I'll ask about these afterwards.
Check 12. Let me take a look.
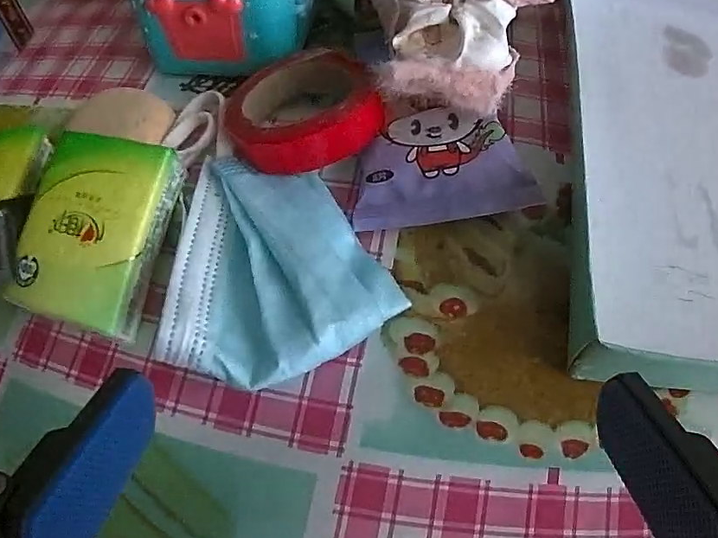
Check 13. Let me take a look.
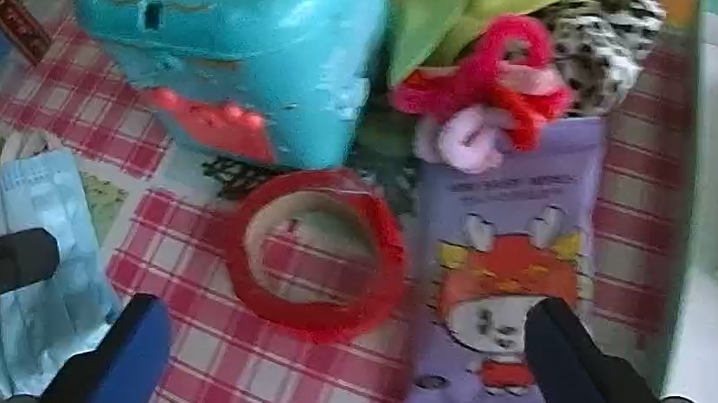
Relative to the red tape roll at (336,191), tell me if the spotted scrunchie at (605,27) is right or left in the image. Right.
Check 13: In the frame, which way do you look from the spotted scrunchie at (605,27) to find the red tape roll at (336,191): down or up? Down.
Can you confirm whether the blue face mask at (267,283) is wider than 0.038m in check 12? Yes.
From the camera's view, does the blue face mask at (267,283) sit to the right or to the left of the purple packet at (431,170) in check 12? Left.
